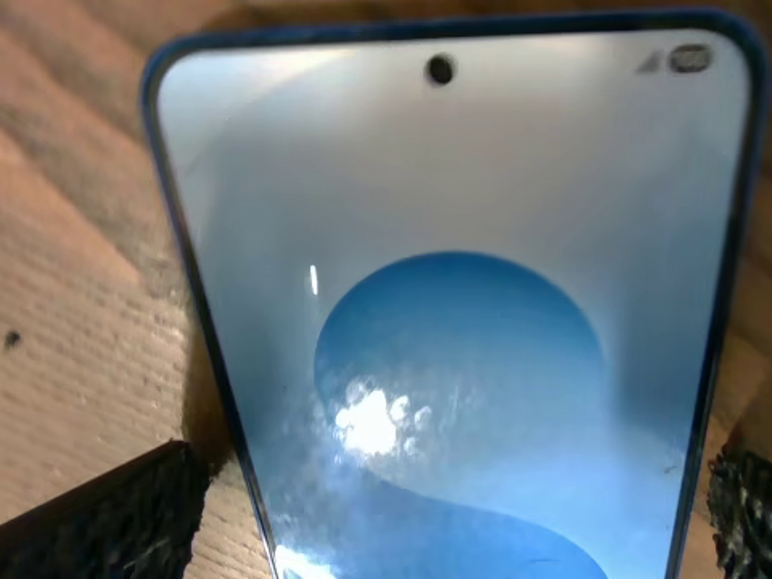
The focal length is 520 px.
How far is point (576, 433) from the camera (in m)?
0.087
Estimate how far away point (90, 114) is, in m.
0.073
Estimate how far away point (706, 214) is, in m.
0.076
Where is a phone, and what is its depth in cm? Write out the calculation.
Location: (455, 185)
Opposite edges: (196, 305), (728, 293)
Size in pixels = √((728 - 196)² + (305 - 293)²) = 532 px
Real size ≈ 8.4 cm
Distance from the camera = focal length × real size / size in pixels = 520 × 8.4 / 532 = 8.2 cm
